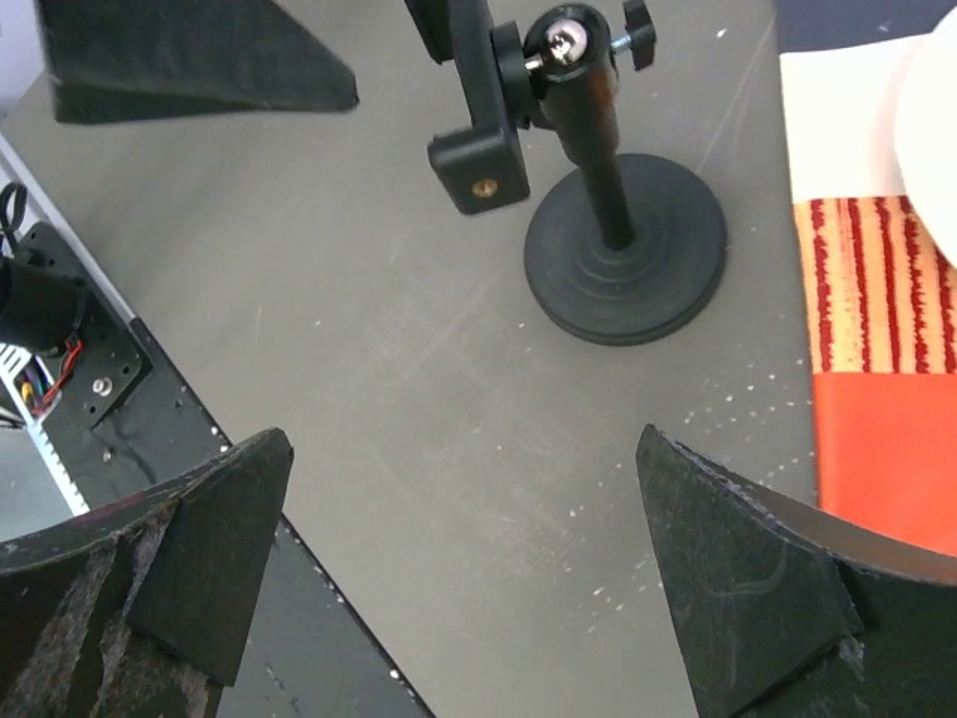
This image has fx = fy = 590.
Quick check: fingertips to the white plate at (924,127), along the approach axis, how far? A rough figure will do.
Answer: Approximately 17 cm
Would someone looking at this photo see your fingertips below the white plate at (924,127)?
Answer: Yes
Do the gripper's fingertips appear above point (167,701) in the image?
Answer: Yes
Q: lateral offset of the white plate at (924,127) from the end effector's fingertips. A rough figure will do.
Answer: 21 cm right
